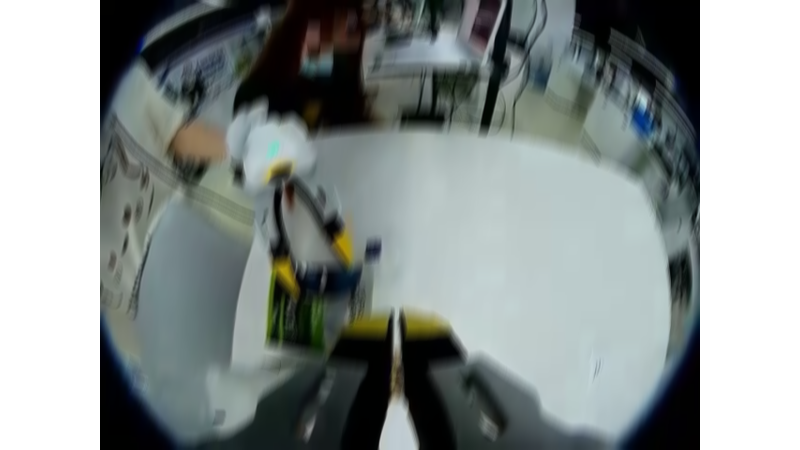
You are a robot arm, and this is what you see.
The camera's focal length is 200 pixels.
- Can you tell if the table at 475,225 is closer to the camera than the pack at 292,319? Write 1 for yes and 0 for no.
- 0
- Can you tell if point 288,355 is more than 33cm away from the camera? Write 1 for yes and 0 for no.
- 0
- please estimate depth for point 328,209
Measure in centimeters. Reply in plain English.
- Depth: 22.0cm.
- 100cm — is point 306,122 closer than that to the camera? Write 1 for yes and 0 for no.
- 1
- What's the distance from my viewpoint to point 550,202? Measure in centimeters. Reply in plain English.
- I'd say 27.2cm.
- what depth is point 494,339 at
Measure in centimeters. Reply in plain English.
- That's 18.9cm.
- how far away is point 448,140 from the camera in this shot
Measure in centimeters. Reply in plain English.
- I'd estimate 35.5cm.
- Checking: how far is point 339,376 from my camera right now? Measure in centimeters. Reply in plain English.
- Looks like 4.8cm.
